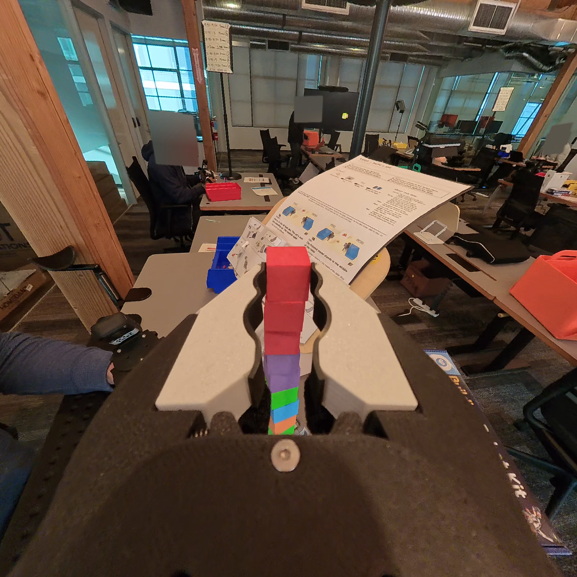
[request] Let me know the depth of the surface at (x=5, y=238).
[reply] It's about 228.2 cm away.
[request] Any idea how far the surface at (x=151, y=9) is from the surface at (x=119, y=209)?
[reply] They're about 391.6 cm apart.
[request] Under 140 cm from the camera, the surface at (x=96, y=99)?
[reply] no
